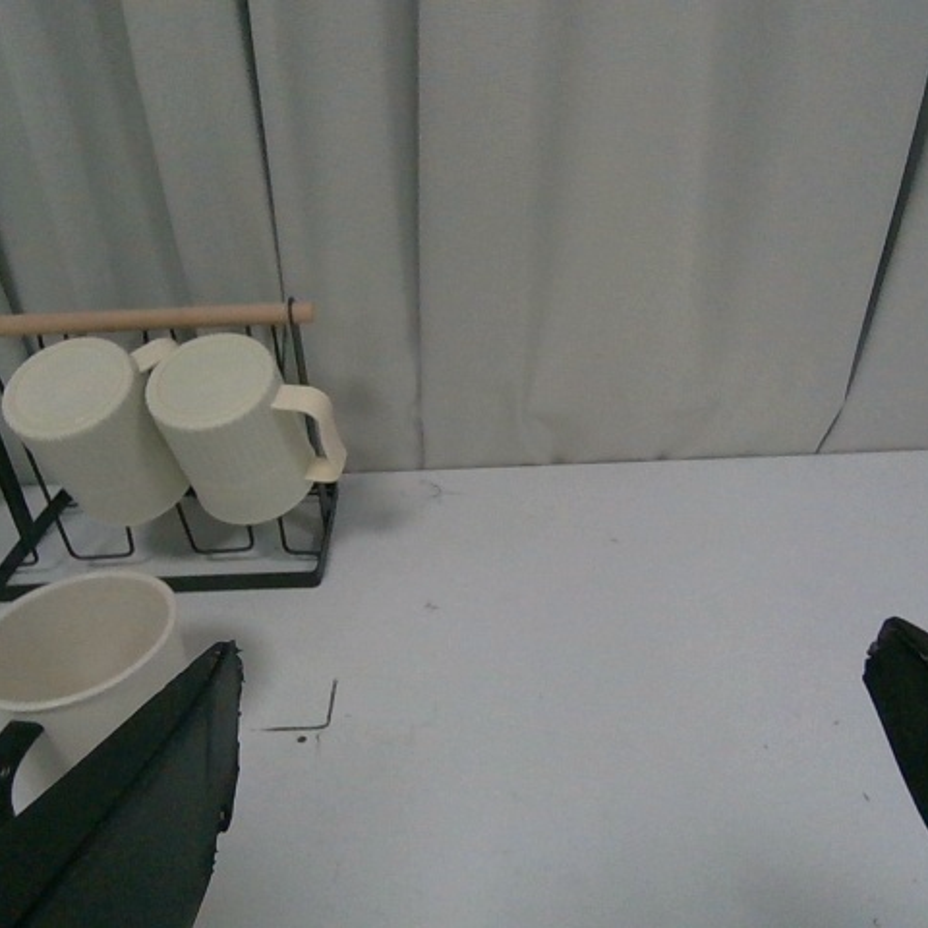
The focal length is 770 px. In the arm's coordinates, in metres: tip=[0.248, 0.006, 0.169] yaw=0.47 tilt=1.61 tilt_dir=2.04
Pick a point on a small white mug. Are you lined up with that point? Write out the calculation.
Small white mug: pixel (70, 658)
Spot straight below the gripper: below the image
Offset right in the image ≈ -0.223 m
Offset up in the image ≈ 0.233 m
Image right, in the arm's axes = (cos(yaw), sin(yaw)) = (cos(0.47), sin(0.47)) = (0.892, 0.453)
Image up, in the arm's axes = (-sin(yaw), cos(yaw)) = (-0.453, 0.892)
Move = offset right * image right + offset up * image up = -0.223 * (0.892, 0.453) + 0.233 * (-0.453, 0.892) = (-0.304, 0.107) m
Goal = tip + move = (0.248, 0.006) + (-0.304, 0.107) = (-0.056, 0.113) m
Length of the move = sqrt((-0.304)^2 + 0.107^2) = 0.322 m
Lined up (within 0.02 m)? 0.322 >= 0.02, so no
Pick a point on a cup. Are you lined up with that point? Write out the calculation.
Cup: pixel (221, 405)
Spot straight below the gripper: below the image
Offset right in the image ≈ -0.144 m
Offset up in the image ≈ 0.313 m
Image right, in the arm's axes = (cos(yaw), sin(yaw)) = (cos(0.47), sin(0.47)) = (0.892, 0.453)
Image up, in the arm's axes = (-sin(yaw), cos(yaw)) = (-0.453, 0.892)
Move = offset right * image right + offset up * image up = -0.144 * (0.892, 0.453) + 0.313 * (-0.453, 0.892) = (-0.270, 0.214) m
Goal = tip + move = (0.248, 0.006) + (-0.270, 0.214) = (-0.022, 0.220) m
Length of the move = sqrt((-0.270)^2 + 0.214^2) = 0.345 m
Lined up (within 0.02 m)? 0.345 >= 0.02, so no
